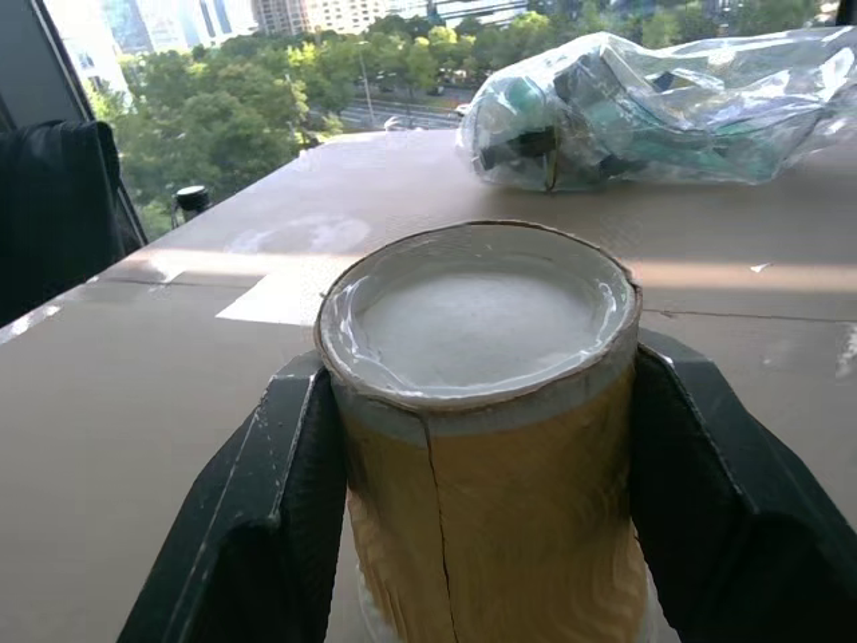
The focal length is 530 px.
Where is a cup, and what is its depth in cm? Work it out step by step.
Pixel: (477, 342)
Edge pixels: (345, 437), (628, 430)
Span in pixels = √((628 - 345)² + (437 - 430)²) = 283 px
Actual span ≈ 4.2 cm
Depth = focal length · actual span / span in pixels = 530 · 4.2 / 283 = 7.9 cm
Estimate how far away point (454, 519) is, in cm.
7.4
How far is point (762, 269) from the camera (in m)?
0.272
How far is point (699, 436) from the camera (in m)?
0.064
